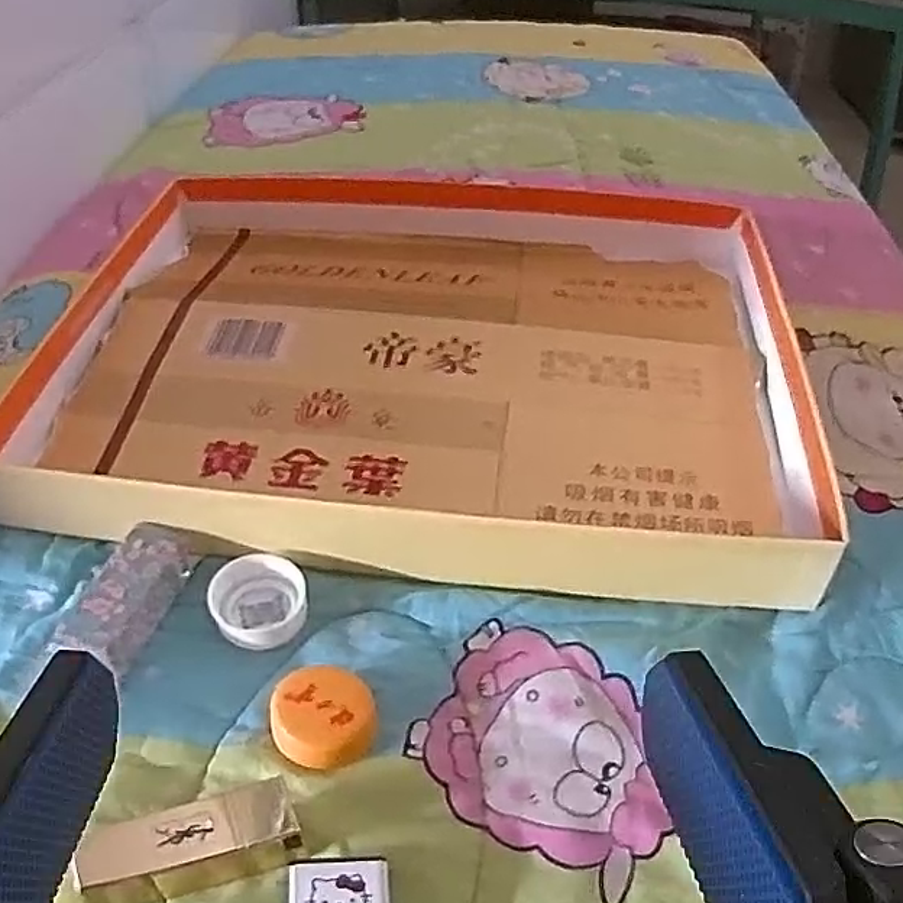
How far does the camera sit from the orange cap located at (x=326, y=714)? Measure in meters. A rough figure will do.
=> 0.24 meters
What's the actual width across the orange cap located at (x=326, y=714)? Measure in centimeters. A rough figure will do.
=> 3 centimeters
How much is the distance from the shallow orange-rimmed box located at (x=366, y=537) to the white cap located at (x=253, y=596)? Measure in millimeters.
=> 41 millimeters
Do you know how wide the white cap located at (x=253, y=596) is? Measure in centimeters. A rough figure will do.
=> 3 centimeters
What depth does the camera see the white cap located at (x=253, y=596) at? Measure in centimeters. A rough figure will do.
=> 28 centimeters
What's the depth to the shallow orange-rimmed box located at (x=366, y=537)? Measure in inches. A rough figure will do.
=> 11 inches
